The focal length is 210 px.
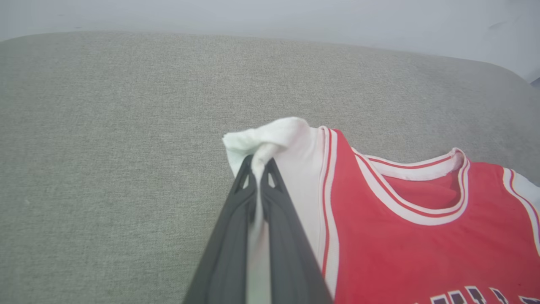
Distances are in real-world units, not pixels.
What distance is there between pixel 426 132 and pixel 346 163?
0.482ft

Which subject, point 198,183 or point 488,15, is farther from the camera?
point 488,15

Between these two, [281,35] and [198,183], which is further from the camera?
[281,35]

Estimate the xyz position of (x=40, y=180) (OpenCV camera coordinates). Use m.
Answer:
(-0.206, 0.032, 0.174)

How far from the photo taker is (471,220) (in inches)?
8.15

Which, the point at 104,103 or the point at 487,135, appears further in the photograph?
the point at 487,135

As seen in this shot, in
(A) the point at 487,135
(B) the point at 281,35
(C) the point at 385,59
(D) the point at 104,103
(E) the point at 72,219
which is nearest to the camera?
(E) the point at 72,219

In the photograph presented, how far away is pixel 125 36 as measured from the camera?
30.3cm

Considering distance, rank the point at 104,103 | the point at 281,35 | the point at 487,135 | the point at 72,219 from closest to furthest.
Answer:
1. the point at 72,219
2. the point at 104,103
3. the point at 487,135
4. the point at 281,35

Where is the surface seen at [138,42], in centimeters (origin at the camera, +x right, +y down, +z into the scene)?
(-19.3, -15.3, 29.7)

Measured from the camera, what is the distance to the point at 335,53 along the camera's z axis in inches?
13.68

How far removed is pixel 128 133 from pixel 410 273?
29.3 cm

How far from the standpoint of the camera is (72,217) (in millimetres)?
163

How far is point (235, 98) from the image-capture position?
252 millimetres

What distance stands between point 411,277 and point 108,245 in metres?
0.25

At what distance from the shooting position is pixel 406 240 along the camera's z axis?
0.18m

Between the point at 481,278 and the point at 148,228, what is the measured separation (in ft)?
0.99

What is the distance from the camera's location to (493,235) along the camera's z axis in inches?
7.97

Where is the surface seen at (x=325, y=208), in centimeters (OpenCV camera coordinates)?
(5.1, 5.8, 18.7)

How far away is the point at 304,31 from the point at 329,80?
0.28m

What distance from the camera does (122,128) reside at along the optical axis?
211 mm

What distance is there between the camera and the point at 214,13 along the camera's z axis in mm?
448

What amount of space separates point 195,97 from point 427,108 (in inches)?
12.93
